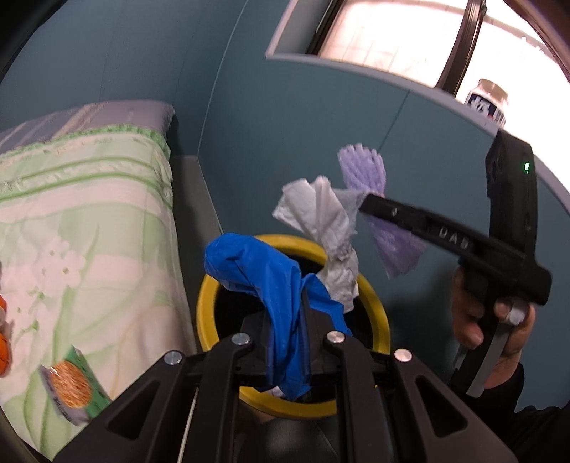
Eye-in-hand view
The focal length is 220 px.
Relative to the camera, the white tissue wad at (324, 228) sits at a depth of 18.1 centimeters.
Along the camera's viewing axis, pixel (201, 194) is 126.5 centimeters out.
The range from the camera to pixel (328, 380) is 6.5 centimeters.
